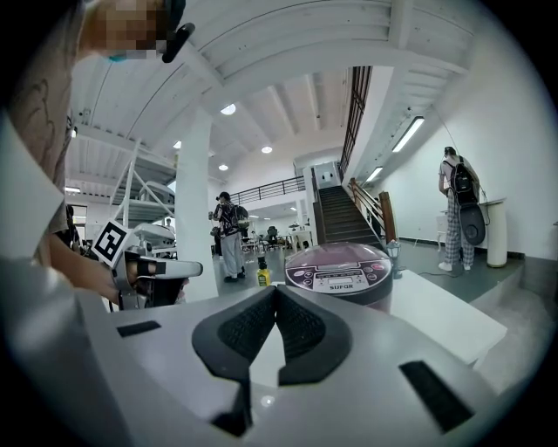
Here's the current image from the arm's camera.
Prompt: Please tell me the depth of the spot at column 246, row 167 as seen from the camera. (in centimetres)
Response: around 793.9 centimetres

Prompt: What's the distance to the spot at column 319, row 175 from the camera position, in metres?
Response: around 7.805 metres

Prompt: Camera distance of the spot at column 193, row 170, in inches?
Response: around 43.6 inches

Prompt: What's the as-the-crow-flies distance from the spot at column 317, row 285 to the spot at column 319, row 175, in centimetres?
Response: around 853.2 centimetres

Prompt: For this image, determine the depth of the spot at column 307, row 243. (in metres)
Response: around 2.861 metres

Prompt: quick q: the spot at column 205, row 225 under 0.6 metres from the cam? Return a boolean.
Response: false

